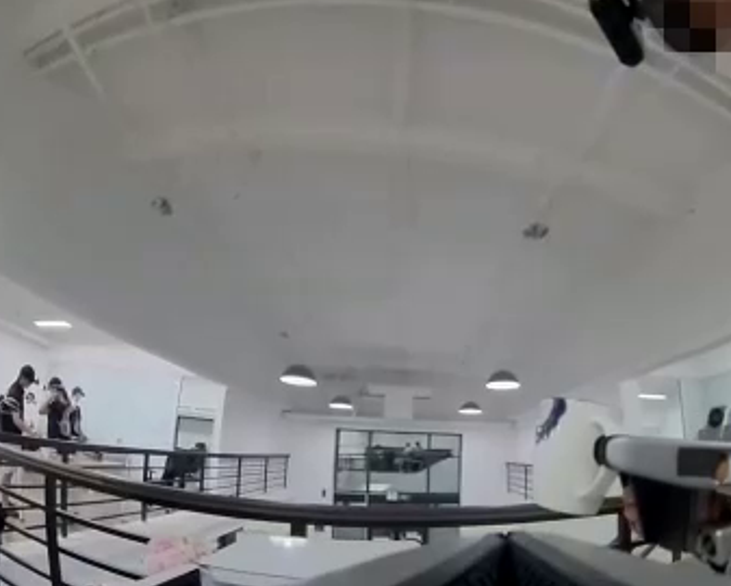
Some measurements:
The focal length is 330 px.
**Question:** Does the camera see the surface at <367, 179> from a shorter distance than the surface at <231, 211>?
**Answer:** Yes

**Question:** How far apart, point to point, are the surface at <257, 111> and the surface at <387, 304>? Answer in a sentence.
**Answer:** The real-world distance between the surface at <257, 111> and the surface at <387, 304> is approximately 2.94 m.

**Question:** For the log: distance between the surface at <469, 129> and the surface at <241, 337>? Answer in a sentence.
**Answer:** The surface at <469, 129> and the surface at <241, 337> are 4.64 m apart.

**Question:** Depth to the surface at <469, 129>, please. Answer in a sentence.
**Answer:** From where the picture was taken, the surface at <469, 129> is about 2.44 m away.

